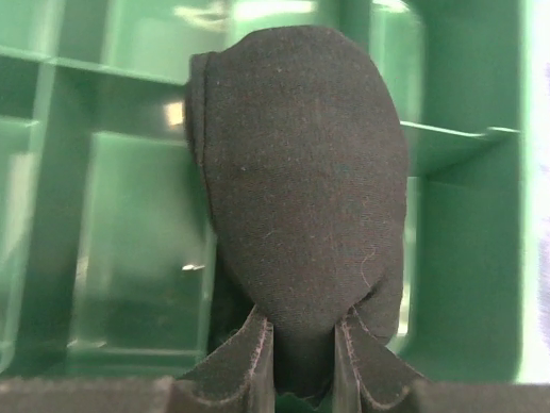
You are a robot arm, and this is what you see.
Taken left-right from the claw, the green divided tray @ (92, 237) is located 10.3 centimeters to the left.
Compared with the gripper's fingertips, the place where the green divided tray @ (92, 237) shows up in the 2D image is higher.
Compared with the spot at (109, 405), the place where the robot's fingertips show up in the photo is higher.
